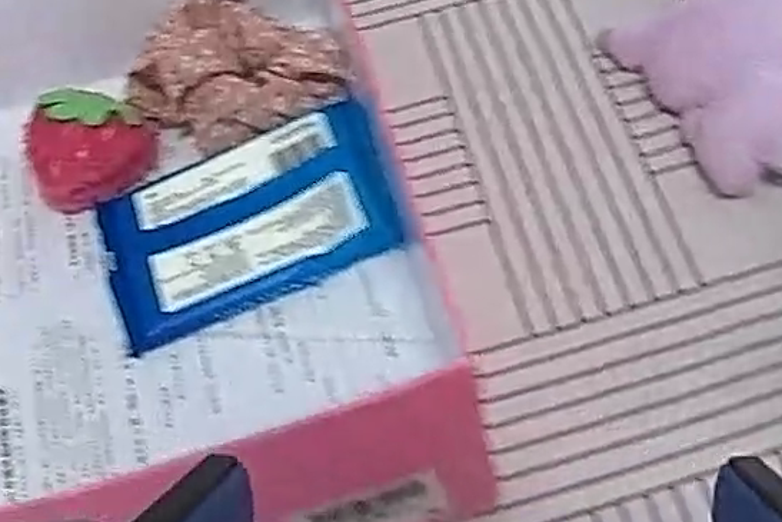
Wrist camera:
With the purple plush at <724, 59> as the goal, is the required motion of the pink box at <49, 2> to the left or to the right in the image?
right
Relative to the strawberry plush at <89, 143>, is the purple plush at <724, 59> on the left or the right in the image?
right
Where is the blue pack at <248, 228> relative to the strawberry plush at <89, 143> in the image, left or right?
right
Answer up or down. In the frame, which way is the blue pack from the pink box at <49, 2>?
down
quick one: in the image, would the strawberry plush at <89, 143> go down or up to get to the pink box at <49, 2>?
up
